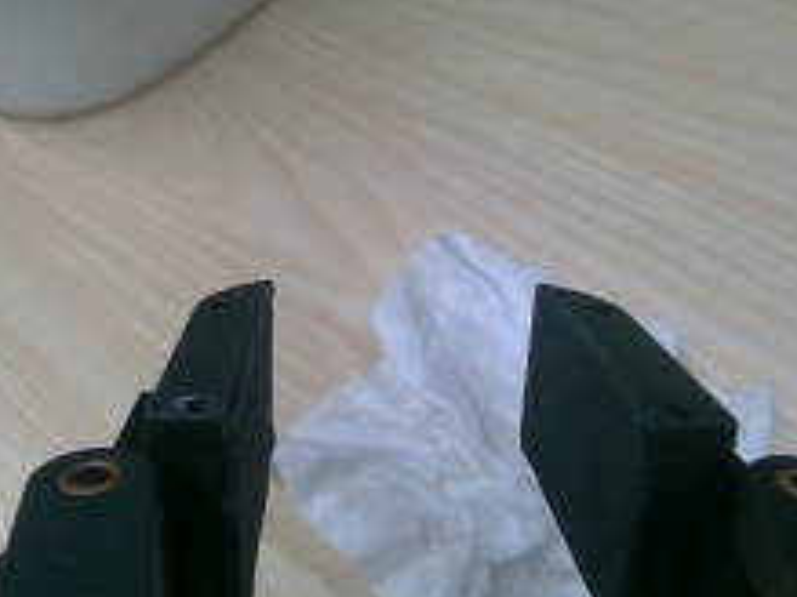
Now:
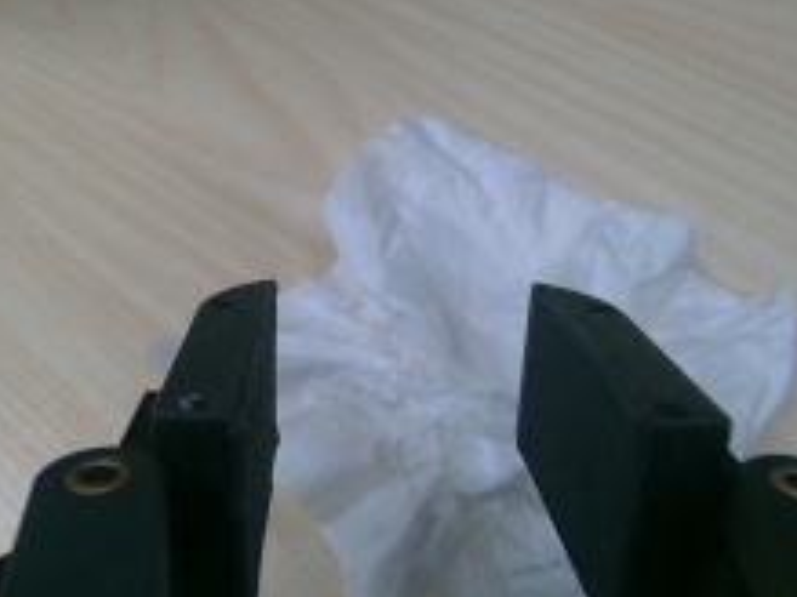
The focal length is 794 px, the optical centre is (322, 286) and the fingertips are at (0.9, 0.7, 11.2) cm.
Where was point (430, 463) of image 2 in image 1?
[465, 534]
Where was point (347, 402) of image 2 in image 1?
[395, 482]
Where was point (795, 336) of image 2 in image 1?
[769, 425]
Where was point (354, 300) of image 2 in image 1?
[399, 394]
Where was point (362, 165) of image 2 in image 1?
[403, 278]
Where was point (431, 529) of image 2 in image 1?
[468, 591]
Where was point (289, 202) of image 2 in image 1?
[341, 306]
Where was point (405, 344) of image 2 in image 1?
[443, 432]
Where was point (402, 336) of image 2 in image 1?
[440, 426]
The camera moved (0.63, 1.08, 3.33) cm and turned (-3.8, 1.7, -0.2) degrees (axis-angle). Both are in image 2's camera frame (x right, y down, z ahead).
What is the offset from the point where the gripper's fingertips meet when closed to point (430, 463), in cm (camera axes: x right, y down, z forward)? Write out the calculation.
In image 1: (465, 534)
Lens distortion: small, but the shift is too small to rely on once the turn is undone
Depth ≈ 13.9 cm
Right of the camera = (x - centre x) · depth / focal length = (430 - 322) · 13.9 / 794 = 1.9 cm
Down from the camera = (y - centre y) · depth / focal length = (463 - 286) · 13.9 / 794 = 3.1 cm
From the fingertips = (right, down, depth) - fingertips = (1.9, 3.1, 13.9) - (0.9, 0.7, 11.2) = (1.0, 2.4, 2.7) cm
Would closing now pinch that exact spot? no
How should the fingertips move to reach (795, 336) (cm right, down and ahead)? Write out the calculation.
In image 1: (769, 425)
Lens distortion: small
Corrected for the turn = (769, 425) rotated by (3.8, -1.7, 0.2) degrees = (734, 371)
Disparity in x = 734 - 795 = -61 px
Pixels from centre = 734 - 322 = 412 px
Depth = (focal length · move right - pixels from centre · move ahead) / disparity = (794 · 0.63 - 412 · 3.33) / (-61) = (500.22 - 1371.96) / (-61) = -871.74 / (-61) = 14.3 cm
Right of the camera = (x - centre x) · depth / focal length = (795 - 322) · 14.3 / 794 = 8.5 cm
Down from the camera = (y - centre y) · depth / focal length = (336 - 286) · 14.3 / 794 = 0.9 cm
From the fingertips = (right, down, depth) - fingertips = (8.5, 0.9, 14.3) - (0.9, 0.7, 11.2) = (7.6, 0.2, 3.1) cm
Would closing now pinch that exact spot? no
